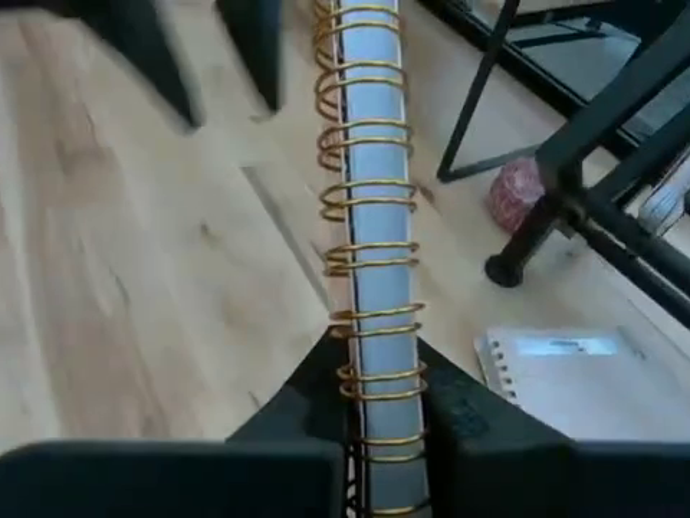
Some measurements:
If I drew a straight line from pixel x=601, y=346 to pixel x=472, y=128, how long would it be? Answer in metres.
Answer:
0.249
Estimate the distance from the camera to pixel x=66, y=364. Answer in metres.
Answer:
0.265
How far does pixel x=168, y=455 lie from the point of view of this shot? Answer in metres.
Answer:
0.034
Which one is more in the foreground, pixel x=298, y=291 or pixel x=472, y=128?
Answer:
pixel x=298, y=291
Estimate the real-world distance between pixel x=585, y=72 and pixel x=298, y=291. Answer in metres.
Answer:
0.440
Which of these is closer to the viewer: pixel x=585, y=72 or pixel x=601, y=346?
Answer:
pixel x=601, y=346
What's the distance from my viewpoint to pixel x=256, y=25? Answer in metres.
Answer:
0.211
